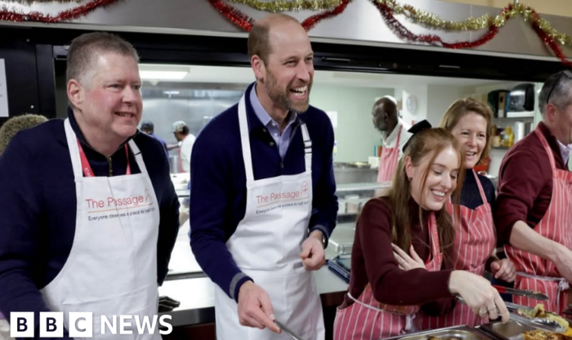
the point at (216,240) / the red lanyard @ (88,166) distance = 39 centimetres
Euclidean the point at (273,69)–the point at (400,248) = 61 centimetres
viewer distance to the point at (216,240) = 159 centimetres
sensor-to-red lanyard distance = 147 centimetres
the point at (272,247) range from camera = 166 centimetres
